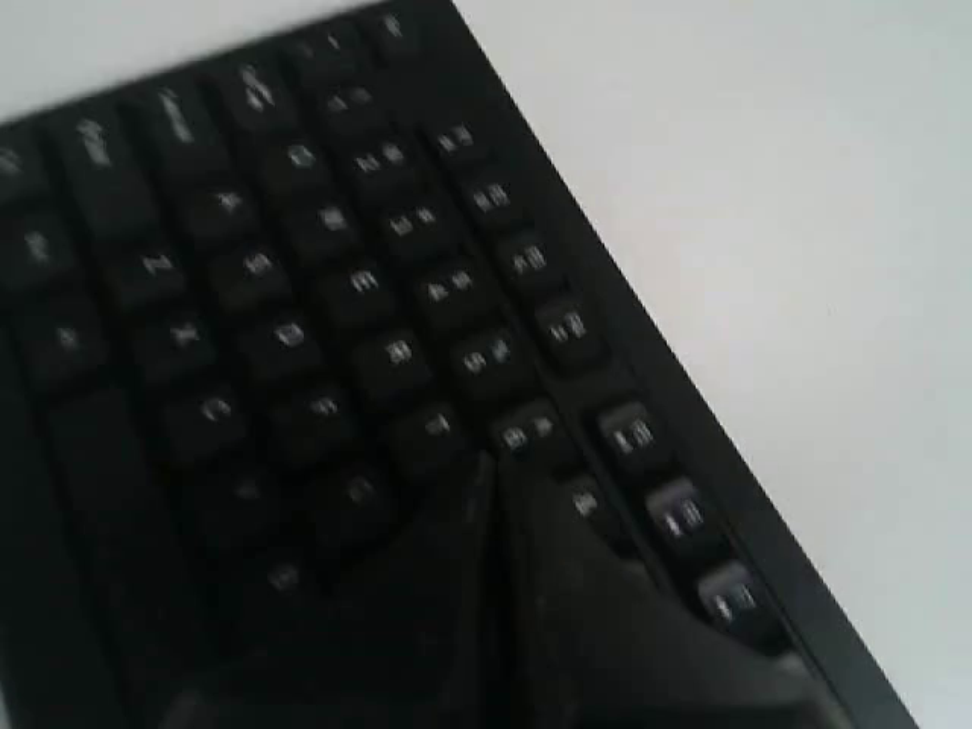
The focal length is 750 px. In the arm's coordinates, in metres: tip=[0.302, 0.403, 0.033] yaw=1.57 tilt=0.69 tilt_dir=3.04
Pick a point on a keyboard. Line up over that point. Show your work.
Keyboard: at (309, 280)
Going straight down, the gripper lands at: (478, 553)
Error right in the image ≈ -0.037 m
Error up in the image ≈ 0.057 m
Image right, in the arm's axes = (cos(yaw), sin(yaw)) = (cos(1.57), sin(1.57)) = (0.001, 1.000)
Image up, in the arm's axes = (-sin(yaw), cos(yaw)) = (-1.000, 0.001)
Move = error right * image right + error up * image up = -0.037 * (0.001, 1.000) + 0.057 * (-1.000, 0.001) = (-0.057, -0.037) m
Goal = tip + move = (0.302, 0.403) + (-0.057, -0.037) = (0.245, 0.366) m
Length of the move = sqrt((-0.057)^2 + (-0.037)^2) = 0.068 m
Lined up before the move (within 0.02 m)? 0.068 >= 0.02, so no
